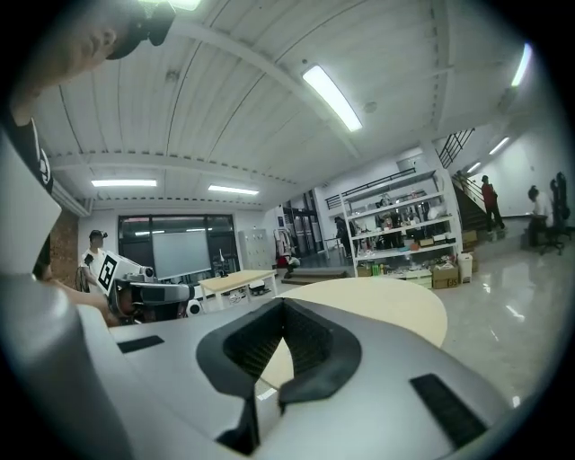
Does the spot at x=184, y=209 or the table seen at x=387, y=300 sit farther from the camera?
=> the spot at x=184, y=209
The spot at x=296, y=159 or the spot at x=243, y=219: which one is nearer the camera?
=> the spot at x=296, y=159
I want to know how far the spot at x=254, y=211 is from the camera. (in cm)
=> 530 cm
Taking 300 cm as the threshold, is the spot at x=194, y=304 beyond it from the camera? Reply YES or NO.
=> NO
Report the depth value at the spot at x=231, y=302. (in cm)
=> 305 cm
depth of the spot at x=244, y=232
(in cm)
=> 427 cm
